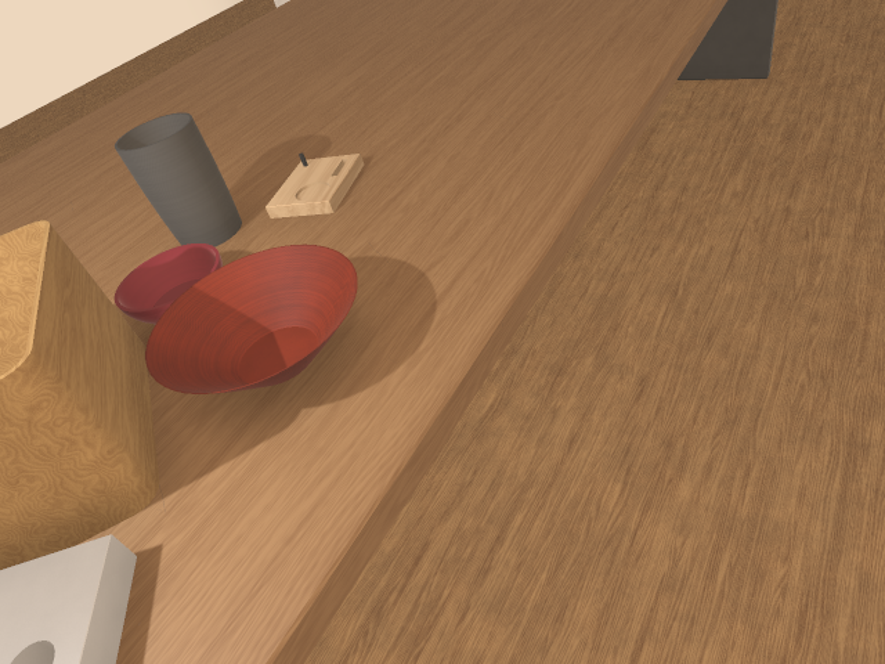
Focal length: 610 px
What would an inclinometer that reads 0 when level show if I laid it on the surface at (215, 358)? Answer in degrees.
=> 44°
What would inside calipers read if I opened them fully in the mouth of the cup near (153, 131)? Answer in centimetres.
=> 7.3 centimeters
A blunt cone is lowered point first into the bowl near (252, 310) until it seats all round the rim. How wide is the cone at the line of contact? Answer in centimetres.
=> 16.1 centimeters
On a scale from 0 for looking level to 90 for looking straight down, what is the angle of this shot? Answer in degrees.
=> 41°
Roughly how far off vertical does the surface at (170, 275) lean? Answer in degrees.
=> 37°
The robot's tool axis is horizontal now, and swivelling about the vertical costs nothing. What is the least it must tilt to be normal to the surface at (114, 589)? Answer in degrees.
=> 0°
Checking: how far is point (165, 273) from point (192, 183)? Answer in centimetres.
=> 9.2 centimeters
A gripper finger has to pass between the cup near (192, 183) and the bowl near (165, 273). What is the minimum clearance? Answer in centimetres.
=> 4.0 centimeters
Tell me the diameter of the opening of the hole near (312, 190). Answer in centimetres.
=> 3.9 centimeters
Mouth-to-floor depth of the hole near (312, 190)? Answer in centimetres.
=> 0.3 centimeters
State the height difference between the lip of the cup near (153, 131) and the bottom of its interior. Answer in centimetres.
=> 11.5 centimeters
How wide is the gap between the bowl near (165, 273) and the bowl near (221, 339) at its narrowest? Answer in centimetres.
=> 2.7 centimeters
